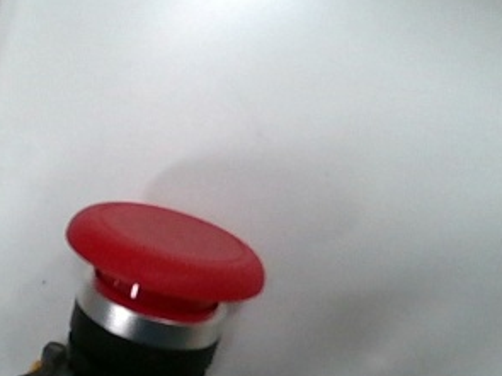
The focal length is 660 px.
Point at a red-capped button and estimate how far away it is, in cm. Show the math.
Pixel: (164, 262)
Endpoints: (66, 231), (254, 293)
Apparent size = sqrt((254 - 66)**2 + (293 - 231)**2) = 198 px
True size ~ 4.1 cm
Distance = focal length * true size / apparent size = 660 * 4.1 / 198 = 13.7 cm
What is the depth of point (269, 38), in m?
0.149
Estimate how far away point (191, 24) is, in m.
0.152
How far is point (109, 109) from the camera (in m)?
0.159
